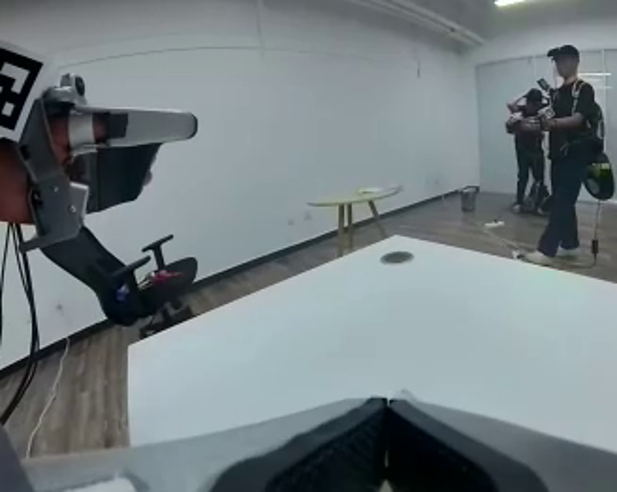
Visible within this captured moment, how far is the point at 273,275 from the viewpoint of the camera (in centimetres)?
248.0

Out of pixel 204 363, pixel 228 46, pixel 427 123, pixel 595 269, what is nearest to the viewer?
pixel 204 363

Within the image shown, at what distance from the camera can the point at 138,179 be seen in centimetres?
25.9

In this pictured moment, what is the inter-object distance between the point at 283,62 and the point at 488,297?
2.818m

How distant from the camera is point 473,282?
36.4cm

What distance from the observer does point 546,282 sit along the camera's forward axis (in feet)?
1.014

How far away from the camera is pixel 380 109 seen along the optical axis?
10.140ft

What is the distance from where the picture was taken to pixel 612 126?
2168 mm

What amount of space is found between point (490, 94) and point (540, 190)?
2.018 metres

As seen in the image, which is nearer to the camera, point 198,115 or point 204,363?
point 204,363

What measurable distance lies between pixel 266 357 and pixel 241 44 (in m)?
2.739

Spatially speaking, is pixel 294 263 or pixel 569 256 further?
pixel 294 263

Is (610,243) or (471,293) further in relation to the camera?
(610,243)

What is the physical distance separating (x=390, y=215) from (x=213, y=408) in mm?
3485

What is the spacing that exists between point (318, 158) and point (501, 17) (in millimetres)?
3548

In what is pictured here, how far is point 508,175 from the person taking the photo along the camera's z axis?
11.966 ft

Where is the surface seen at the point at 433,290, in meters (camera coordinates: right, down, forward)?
(0.174, 0.062, 0.372)

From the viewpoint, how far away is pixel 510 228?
238.3 centimetres

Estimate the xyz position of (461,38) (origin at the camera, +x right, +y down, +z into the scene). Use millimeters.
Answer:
(1927, -2979, 3137)

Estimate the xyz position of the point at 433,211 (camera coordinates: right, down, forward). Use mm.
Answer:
(1600, -478, 3456)

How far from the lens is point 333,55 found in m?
2.687

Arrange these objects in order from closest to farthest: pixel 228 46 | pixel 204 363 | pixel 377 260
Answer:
1. pixel 204 363
2. pixel 377 260
3. pixel 228 46

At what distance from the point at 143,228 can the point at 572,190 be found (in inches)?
124.00
